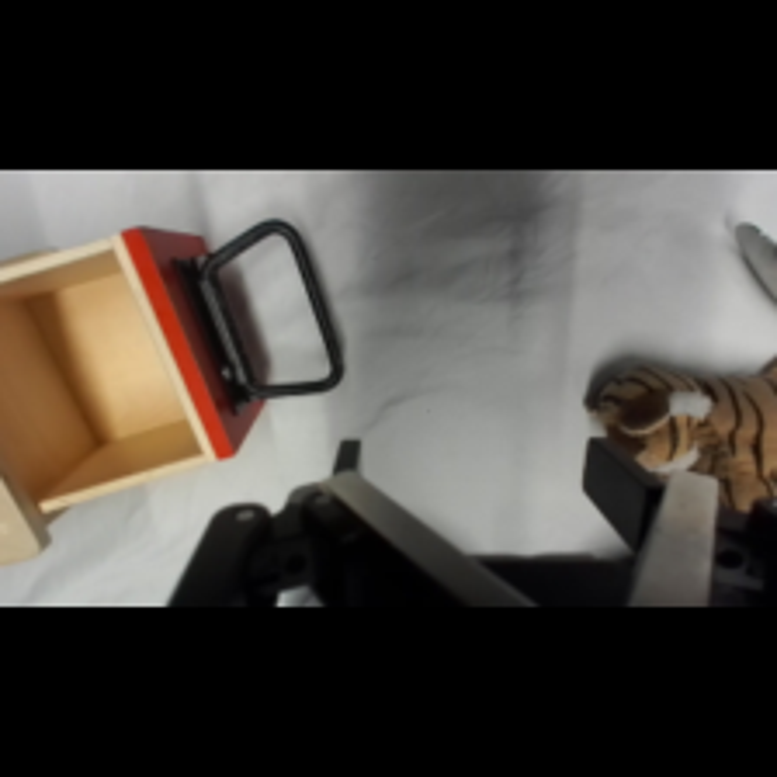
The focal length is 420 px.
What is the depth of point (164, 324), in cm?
19.6
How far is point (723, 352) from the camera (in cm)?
27.9
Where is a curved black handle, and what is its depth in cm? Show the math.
Pixel: (237, 369)
Edge pixels: (217, 328), (324, 298)
Span in pixels = √((324 - 217)² + (328 - 298)²) = 111 px
Physical span ≈ 6.7 cm
Distance = focal length × physical span / span in pixels = 420 × 6.7 / 111 = 25.4 cm
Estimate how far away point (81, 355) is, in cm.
28.0
